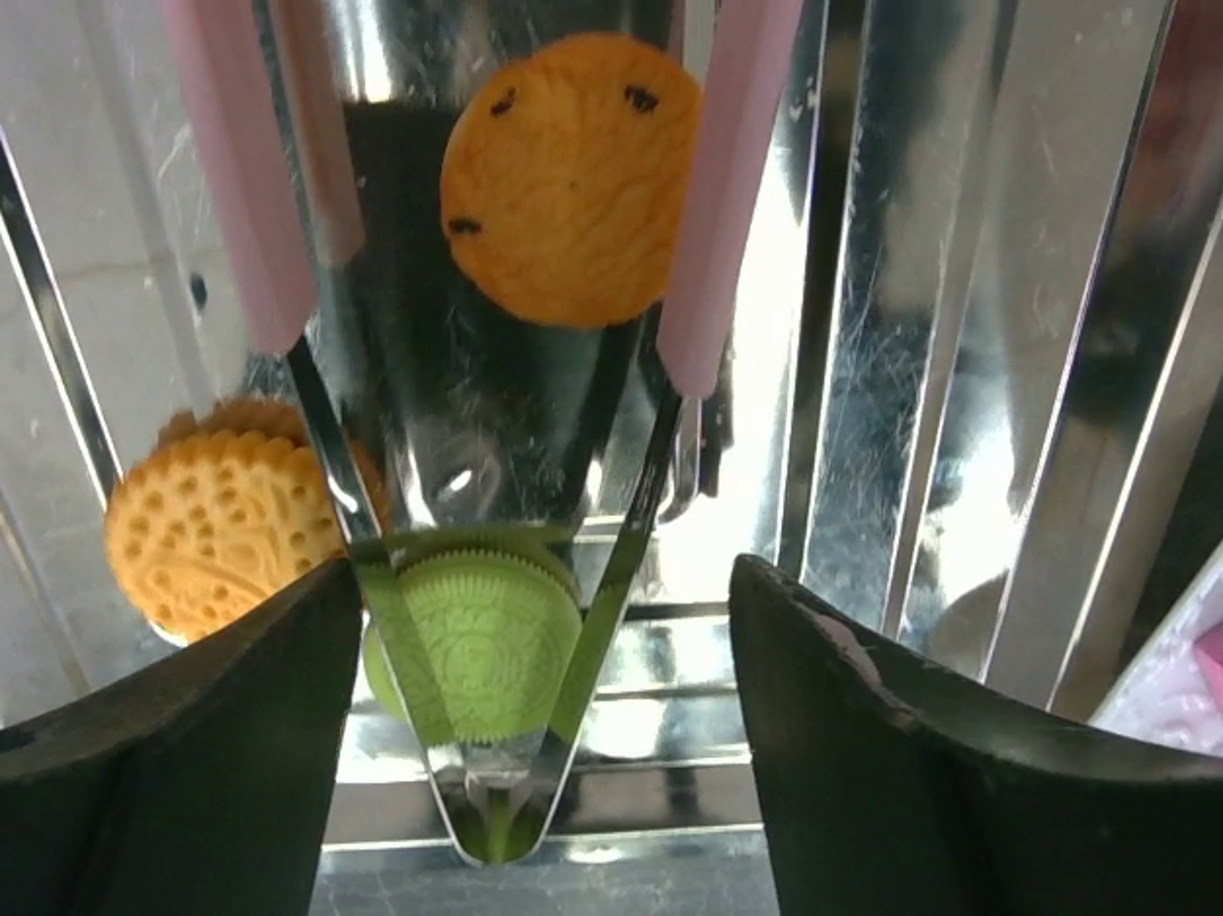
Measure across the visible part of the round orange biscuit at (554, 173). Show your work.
Actual size ≈ 3.6 cm
Edges: (445, 153), (683, 198)
Size in the image = √((683 − 445)² + (198 − 153)²) = 242 px
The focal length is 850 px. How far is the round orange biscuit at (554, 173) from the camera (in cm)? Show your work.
Depth = focal length × actual size / size in the image = 850 × 3.6 / 242 = 12.6 cm
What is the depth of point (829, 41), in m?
0.122
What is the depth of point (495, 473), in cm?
15.7
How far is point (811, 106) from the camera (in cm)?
12.6
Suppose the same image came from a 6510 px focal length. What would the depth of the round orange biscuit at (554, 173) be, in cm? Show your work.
Depth = focal length × actual size / size in the image = 6510 × 3.6 / 242 = 96.8 cm
